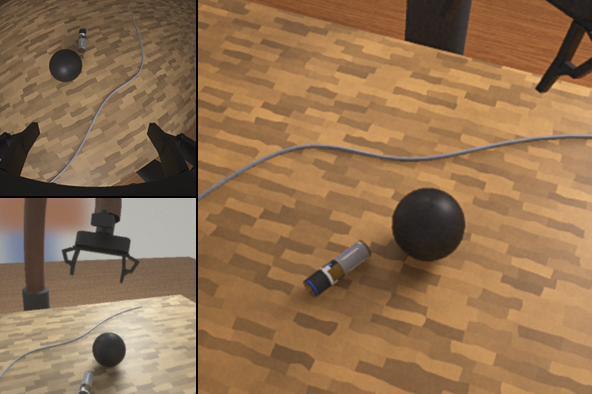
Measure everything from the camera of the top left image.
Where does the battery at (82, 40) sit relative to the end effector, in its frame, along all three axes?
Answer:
2.7 centimeters to the left; 10.6 centimeters up; 19.4 centimeters forward
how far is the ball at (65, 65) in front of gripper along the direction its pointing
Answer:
11.1 centimeters
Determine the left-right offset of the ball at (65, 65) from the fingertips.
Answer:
4.8 centimeters to the left
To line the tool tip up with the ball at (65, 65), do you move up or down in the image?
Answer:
up
